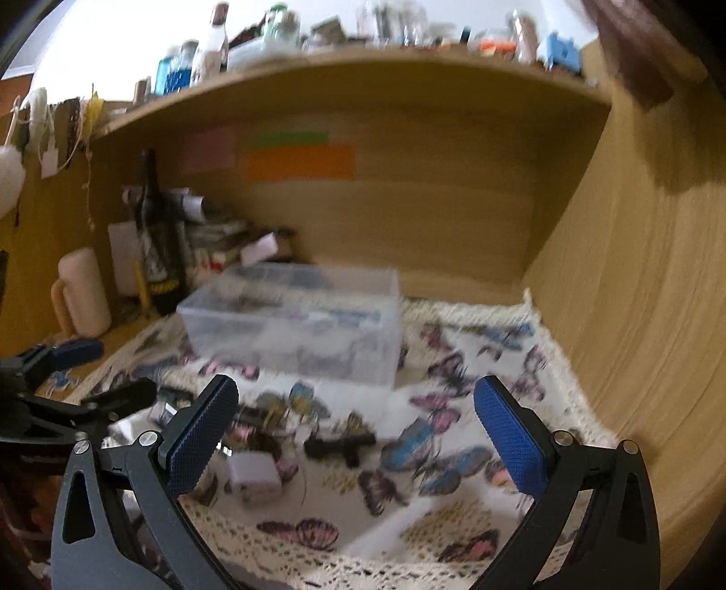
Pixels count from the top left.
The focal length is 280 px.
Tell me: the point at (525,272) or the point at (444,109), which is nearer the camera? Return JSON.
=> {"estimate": "point at (444,109)"}
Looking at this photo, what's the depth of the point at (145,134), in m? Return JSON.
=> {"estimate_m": 0.359}
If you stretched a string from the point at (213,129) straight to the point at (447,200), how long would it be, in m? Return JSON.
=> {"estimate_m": 0.477}
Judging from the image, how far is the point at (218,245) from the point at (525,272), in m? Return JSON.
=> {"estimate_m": 0.530}
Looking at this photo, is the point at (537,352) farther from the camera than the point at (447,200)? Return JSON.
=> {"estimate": false}
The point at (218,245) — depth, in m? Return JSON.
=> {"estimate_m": 0.426}
